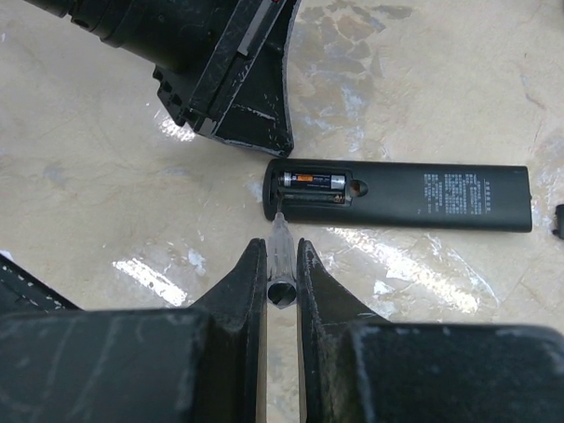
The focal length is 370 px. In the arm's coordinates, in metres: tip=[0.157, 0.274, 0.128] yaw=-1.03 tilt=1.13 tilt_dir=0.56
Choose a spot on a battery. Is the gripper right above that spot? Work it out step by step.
Battery: pixel (288, 180)
Where the gripper would land: (283, 249)
Error right in the picture ≈ -0.002 m
Error up in the picture ≈ 0.061 m
Picture right, in the arm's axes = (cos(yaw), sin(yaw)) = (cos(-1.03), sin(-1.03)) = (0.515, -0.857)
Picture up, in the arm's axes = (-sin(yaw), cos(yaw)) = (0.857, 0.515)
Move = error right × picture right + error up × picture up = -0.002 × (0.515, -0.857) + 0.061 × (0.857, 0.515) = (0.051, 0.033) m
Target = tip + move = (0.157, 0.274) + (0.051, 0.033) = (0.208, 0.307) m
Length of the move = √(0.051² + 0.033²) = 0.061 m
Lined up (within 0.02 m)? 0.061 ≥ 0.02, so no
